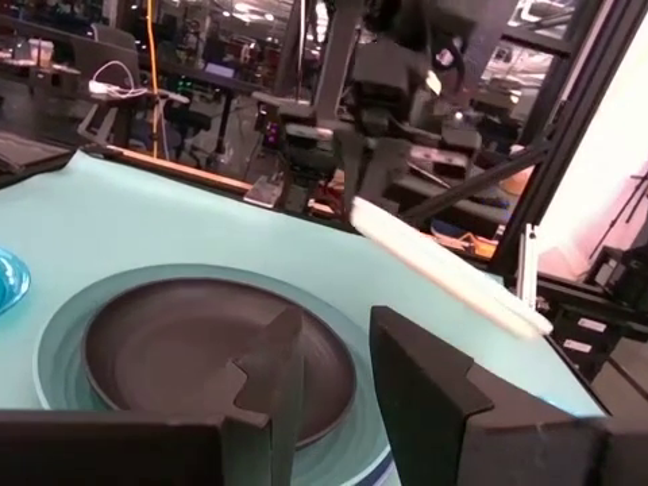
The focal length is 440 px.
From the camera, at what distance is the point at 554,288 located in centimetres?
74.6

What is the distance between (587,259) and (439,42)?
3430 millimetres

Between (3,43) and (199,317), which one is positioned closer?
(199,317)

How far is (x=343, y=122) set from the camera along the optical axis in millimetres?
391

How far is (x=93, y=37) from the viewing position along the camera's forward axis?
6.849ft

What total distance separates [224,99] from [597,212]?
279.2 centimetres

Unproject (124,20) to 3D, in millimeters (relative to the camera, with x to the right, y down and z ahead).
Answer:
(-1391, -1552, 2955)

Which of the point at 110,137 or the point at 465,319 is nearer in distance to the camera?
the point at 465,319

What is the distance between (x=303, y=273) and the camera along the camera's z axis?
21.46 inches

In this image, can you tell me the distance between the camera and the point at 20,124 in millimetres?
2969

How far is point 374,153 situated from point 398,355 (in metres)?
0.31

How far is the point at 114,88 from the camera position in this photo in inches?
77.75

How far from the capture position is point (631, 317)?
73.6 centimetres

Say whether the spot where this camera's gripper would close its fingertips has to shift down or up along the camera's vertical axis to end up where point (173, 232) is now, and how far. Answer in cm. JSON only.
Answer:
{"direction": "up", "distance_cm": 3.3}

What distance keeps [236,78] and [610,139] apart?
8.703ft

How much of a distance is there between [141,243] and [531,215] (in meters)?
0.58

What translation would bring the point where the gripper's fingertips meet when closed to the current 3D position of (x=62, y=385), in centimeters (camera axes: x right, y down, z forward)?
(-15.5, 6.3, 13.2)

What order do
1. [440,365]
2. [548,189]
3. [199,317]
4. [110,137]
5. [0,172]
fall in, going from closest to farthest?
[440,365], [199,317], [0,172], [548,189], [110,137]

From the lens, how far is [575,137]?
66.4 cm

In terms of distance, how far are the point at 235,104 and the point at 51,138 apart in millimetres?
1333

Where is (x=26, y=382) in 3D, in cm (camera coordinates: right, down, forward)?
(-19.8, 9.3, 27.4)

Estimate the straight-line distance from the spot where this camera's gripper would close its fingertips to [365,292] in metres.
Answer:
0.44

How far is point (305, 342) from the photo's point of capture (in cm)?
37.3

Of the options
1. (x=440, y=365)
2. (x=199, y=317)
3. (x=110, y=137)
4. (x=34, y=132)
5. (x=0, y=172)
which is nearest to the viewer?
(x=440, y=365)

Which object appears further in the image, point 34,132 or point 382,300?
point 34,132

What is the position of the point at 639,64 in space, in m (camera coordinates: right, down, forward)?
(2.057, -1.171, 2.995)

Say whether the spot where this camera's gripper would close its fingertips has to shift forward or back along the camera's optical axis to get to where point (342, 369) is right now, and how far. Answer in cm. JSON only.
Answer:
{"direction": "forward", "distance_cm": 23.5}
